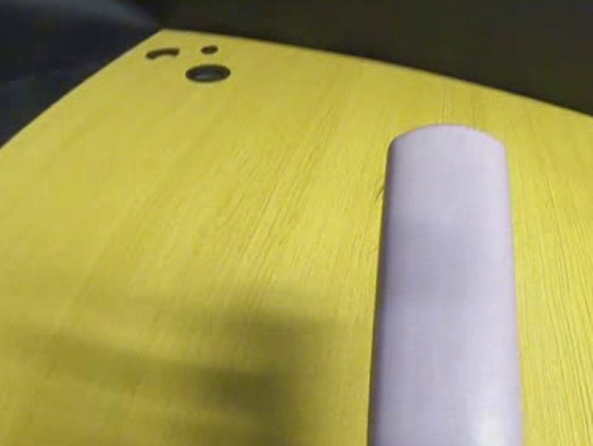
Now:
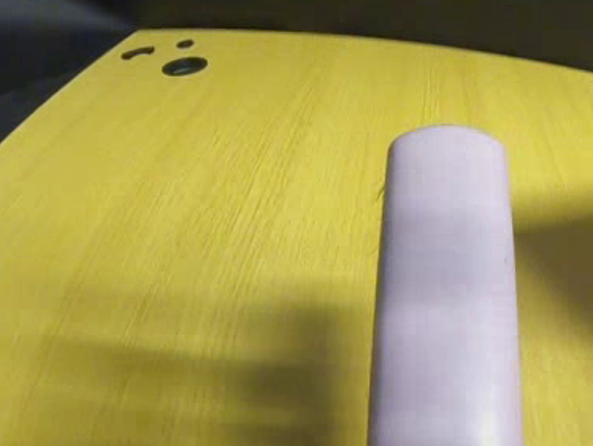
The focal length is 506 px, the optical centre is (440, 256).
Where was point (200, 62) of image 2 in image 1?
[223, 70]
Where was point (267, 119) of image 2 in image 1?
[286, 137]
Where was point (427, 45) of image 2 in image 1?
[444, 76]
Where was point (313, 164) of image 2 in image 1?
[327, 187]
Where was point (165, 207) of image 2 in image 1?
[183, 214]
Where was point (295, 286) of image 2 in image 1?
[307, 302]
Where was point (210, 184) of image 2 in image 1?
[227, 197]
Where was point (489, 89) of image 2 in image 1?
[499, 127]
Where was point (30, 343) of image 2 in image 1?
[41, 334]
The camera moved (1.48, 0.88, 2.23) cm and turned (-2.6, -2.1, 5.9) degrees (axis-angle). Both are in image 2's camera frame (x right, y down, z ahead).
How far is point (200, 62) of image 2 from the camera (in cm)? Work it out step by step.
Same point in image 1: (223, 70)
Lens distortion: too large to triangulate
Depth by eye ≈ 49.8 cm
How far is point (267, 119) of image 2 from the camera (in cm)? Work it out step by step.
Same point in image 1: (286, 137)
Lens distortion: too large to triangulate
Depth by eye ≈ 42.3 cm
